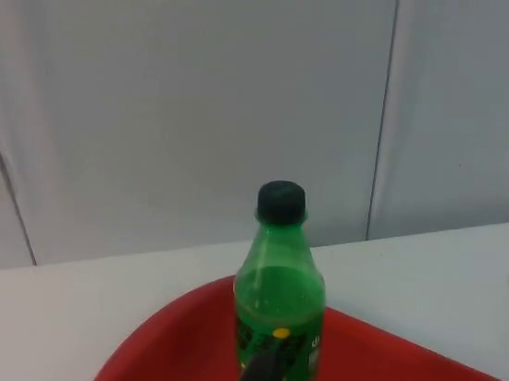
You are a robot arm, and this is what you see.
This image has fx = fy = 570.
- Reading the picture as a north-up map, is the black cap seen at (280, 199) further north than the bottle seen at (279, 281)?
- Yes.
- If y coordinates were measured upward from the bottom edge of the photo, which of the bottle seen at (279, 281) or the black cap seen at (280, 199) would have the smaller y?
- The bottle.
